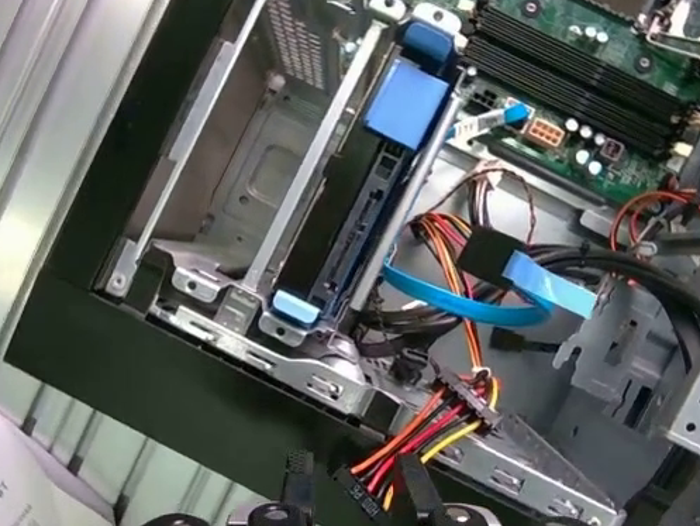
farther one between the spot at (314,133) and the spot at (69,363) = spot at (314,133)
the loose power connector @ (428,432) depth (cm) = 18.4
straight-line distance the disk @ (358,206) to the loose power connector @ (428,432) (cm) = 8.2
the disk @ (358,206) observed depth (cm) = 20.4
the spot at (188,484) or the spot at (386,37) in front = spot at (386,37)
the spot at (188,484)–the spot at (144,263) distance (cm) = 23.0
